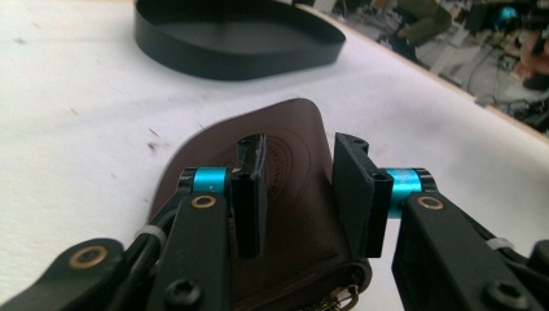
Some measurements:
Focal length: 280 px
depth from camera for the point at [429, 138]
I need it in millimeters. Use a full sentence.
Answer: Looking through the camera, the point at [429, 138] is about 322 mm away.
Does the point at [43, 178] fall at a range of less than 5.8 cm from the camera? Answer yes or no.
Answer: no
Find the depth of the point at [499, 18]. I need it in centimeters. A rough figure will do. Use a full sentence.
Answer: Along the camera's viewing axis, the point at [499, 18] is 25 cm out.
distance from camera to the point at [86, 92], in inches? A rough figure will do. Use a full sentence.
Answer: The distance from the camera to the point at [86, 92] is 8 in.
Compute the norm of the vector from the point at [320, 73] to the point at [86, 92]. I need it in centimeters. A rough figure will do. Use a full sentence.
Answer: The distance separating the point at [320, 73] and the point at [86, 92] is roughly 26 cm.
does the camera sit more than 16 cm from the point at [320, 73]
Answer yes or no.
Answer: yes
